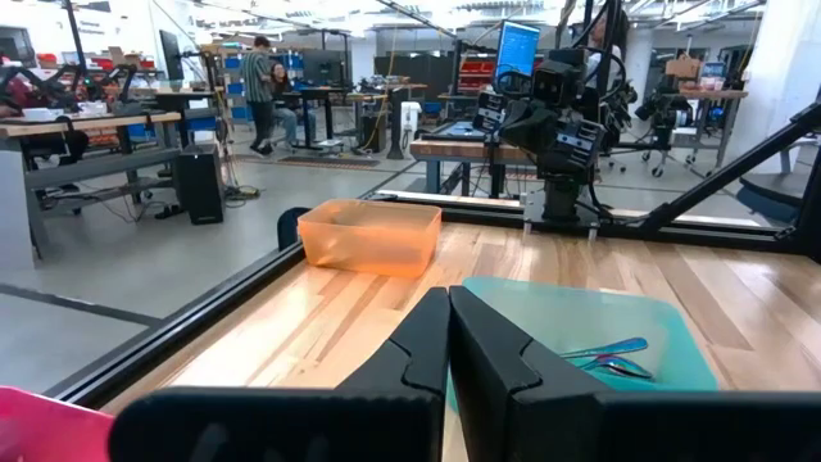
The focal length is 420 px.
> Is the target, the silver spoon at (x=631, y=345), left or right of where the fingers are?
right
> Still short of the silver spoon at (x=631, y=345) after the jaws advance 130 millimeters straight ahead?
yes
> In the wrist camera's image, what's the vertical gap between the silver spoon at (x=631, y=345) and the gripper's pointing direction in mm? Just the number. Positive means down.
164
